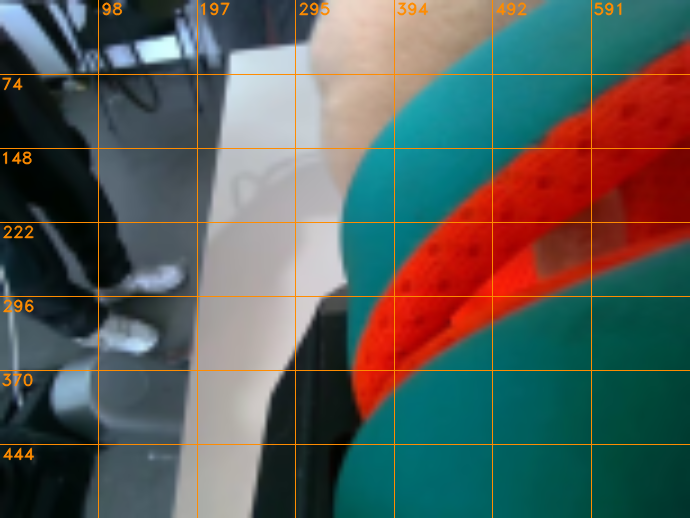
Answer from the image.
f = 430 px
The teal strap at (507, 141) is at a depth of 2 in.
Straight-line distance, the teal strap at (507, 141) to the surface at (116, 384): 17 in.
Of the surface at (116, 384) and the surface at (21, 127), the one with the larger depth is the surface at (21, 127).
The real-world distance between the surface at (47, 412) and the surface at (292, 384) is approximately 15 in.
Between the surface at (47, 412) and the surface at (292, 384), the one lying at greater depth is the surface at (47, 412).
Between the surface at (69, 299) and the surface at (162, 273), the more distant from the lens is the surface at (162, 273).
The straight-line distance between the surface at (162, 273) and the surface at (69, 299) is 12 in.
